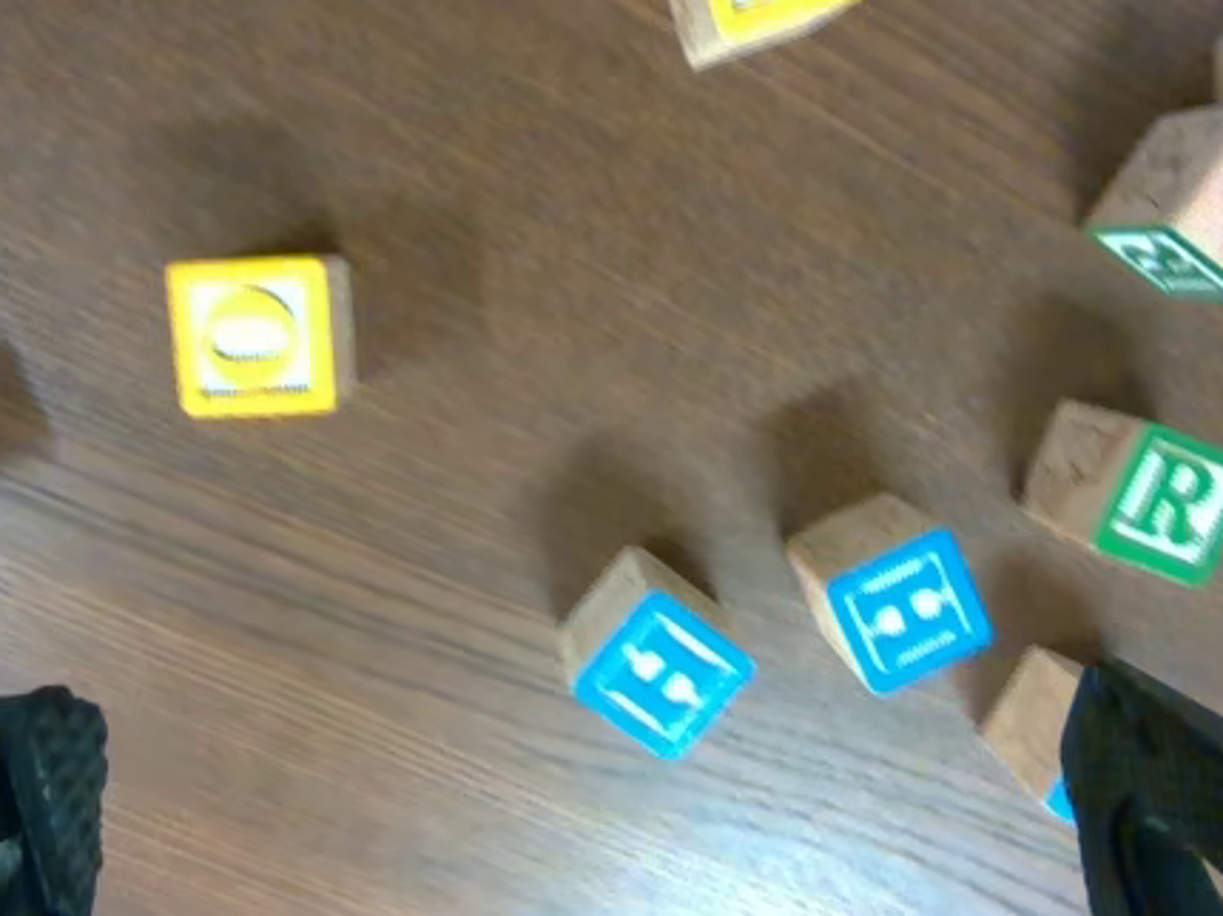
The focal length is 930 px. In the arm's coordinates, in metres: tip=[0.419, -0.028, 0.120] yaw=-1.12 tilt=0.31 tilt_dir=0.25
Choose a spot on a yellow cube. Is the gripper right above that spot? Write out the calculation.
Yellow cube: pixel (260, 308)
Going straight down, the gripper lands at: (516, 469)
Error right in the picture ≈ -0.052 m
Error up in the picture ≈ 0.040 m
Picture right, in the arm's axes = (cos(yaw), sin(yaw)) = (cos(-1.12), sin(-1.12)) = (0.436, -0.900)
Picture up, in the arm's axes = (-sin(yaw), cos(yaw)) = (0.900, 0.436)
Move = error right × picture right + error up × picture up = -0.052 × (0.436, -0.900) + 0.040 × (0.900, 0.436) = (0.013, 0.064) m
New position = tip + move = (0.419, -0.028) + (0.013, 0.064) = (0.432, 0.036) m
Length of the move = √(0.013² + 0.064²) = 0.065 m
Lined up (within 0.02 m)? 0.065 ≥ 0.02, so no
